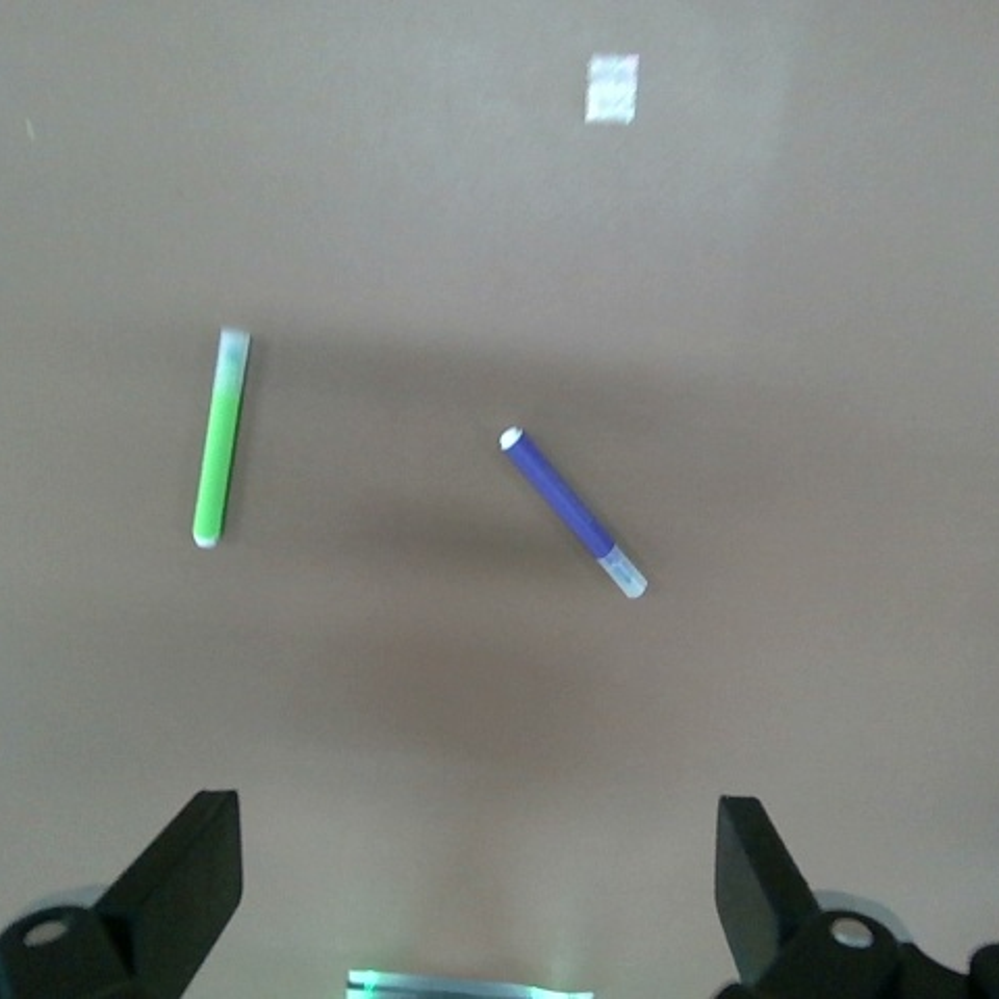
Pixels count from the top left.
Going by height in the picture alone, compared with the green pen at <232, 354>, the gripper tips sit lower.
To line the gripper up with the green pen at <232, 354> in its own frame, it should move 16.2 cm left and 12.3 cm up.
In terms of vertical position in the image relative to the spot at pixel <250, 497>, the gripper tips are further down.
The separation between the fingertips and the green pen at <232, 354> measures 36.7 cm.
